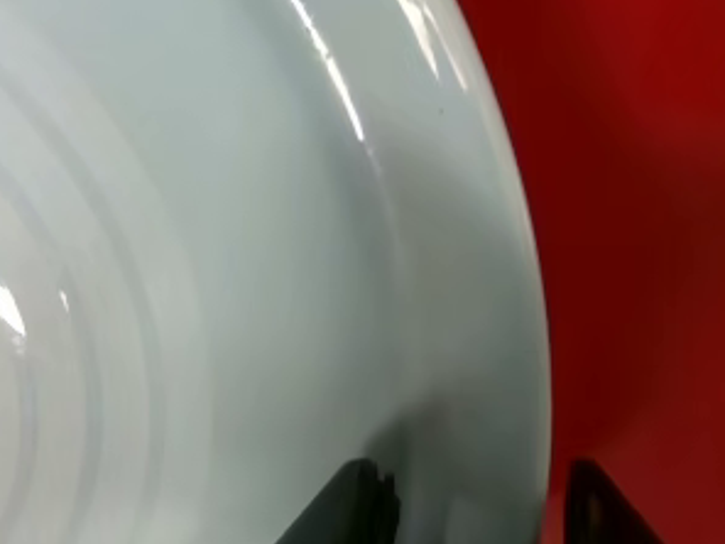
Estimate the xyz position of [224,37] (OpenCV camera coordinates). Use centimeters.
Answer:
(-1.4, -2.4, 8.2)

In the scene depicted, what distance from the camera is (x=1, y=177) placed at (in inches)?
3.61

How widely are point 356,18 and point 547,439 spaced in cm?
4.8

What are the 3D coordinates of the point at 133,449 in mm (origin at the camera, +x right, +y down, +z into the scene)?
(-26, 21, 99)

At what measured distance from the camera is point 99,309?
0.095m

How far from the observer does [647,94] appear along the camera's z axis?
0.087m

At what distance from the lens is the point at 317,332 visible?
92 millimetres

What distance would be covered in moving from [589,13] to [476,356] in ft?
0.132

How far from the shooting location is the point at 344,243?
0.289 ft

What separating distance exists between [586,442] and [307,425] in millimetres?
36

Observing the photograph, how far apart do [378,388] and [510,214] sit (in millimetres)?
26

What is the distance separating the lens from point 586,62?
0.086 m

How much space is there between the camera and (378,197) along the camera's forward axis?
85 mm

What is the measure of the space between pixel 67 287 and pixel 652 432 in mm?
73

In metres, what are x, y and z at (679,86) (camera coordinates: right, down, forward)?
(0.037, -0.021, 0.087)

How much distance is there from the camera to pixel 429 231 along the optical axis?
84 mm

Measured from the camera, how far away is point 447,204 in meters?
0.082

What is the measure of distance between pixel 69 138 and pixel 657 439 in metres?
0.079
